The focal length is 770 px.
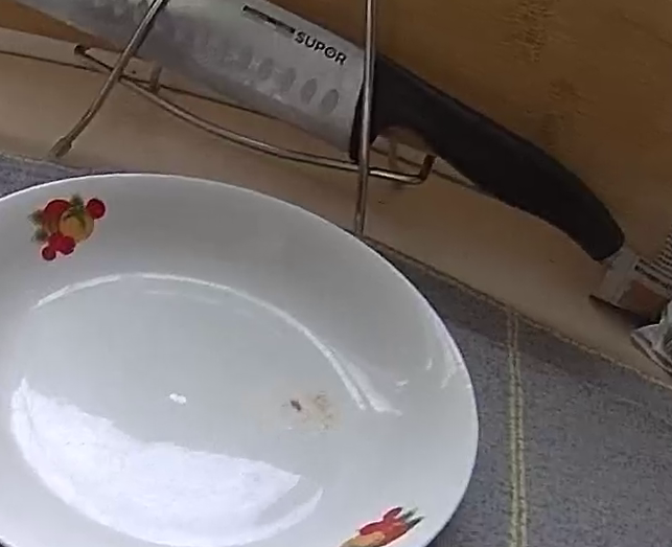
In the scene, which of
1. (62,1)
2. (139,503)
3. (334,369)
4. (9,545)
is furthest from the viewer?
(62,1)

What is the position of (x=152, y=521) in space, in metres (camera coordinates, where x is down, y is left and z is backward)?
(0.067, 0.049, -0.200)

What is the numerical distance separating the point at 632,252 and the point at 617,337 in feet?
0.17

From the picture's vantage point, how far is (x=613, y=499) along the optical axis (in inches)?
11.02

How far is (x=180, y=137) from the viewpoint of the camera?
37.7 centimetres

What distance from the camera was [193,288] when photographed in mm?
283

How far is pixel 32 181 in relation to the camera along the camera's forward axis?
309 mm

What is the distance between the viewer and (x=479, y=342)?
323 mm

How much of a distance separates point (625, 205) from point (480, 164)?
76 millimetres

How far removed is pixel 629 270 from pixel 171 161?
23.1cm

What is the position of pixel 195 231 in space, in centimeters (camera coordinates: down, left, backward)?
(-1.6, 5.1, -28.7)

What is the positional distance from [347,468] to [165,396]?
6.1 centimetres

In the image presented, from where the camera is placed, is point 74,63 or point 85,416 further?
point 74,63

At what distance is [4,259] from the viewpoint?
0.798ft

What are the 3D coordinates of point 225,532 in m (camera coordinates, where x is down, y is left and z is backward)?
(0.071, 0.030, -0.206)

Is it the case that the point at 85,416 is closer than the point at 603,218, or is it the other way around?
the point at 85,416

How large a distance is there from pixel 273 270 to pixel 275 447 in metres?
0.07

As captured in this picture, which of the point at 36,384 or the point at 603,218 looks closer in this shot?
the point at 36,384

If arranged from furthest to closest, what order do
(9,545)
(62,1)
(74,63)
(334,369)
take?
(74,63) → (62,1) → (334,369) → (9,545)

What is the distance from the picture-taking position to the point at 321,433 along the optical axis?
0.813 feet

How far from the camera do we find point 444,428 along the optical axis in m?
0.24

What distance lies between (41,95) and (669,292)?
0.33m

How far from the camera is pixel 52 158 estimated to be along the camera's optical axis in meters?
0.33
